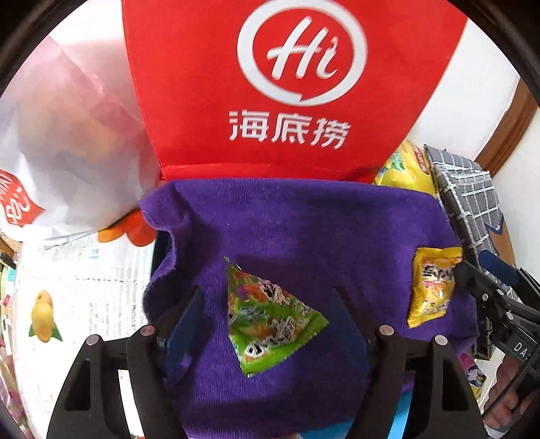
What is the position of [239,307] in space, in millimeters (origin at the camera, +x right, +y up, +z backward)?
(-16, -45, -121)

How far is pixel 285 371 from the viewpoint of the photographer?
13.7 cm

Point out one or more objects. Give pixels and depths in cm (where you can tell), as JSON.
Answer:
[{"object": "purple towel", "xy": [304, 230], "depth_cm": 20.0}, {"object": "green snack packet", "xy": [268, 321]}, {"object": "printed sheet", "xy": [84, 287]}, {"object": "white plastic bag", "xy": [68, 135]}, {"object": "red paper bag", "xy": [294, 91], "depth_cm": 11.6}]

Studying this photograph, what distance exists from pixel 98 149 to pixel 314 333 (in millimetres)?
231

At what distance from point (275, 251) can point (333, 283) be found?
0.203 ft

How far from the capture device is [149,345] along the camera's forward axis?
0.061 m

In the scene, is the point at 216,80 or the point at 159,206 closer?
the point at 216,80

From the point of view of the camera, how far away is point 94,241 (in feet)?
0.556

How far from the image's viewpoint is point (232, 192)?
183mm

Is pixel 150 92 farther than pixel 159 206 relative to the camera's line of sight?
No

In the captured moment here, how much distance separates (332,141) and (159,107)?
138 millimetres

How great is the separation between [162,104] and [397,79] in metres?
0.170

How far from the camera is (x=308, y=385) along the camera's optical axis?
0.132m

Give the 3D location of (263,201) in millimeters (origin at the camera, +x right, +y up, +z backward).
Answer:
(-3, 31, -194)

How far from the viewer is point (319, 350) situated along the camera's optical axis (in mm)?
148

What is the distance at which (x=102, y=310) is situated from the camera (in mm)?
140

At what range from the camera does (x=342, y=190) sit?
0.645 ft

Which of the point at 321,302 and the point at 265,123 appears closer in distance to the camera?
the point at 265,123
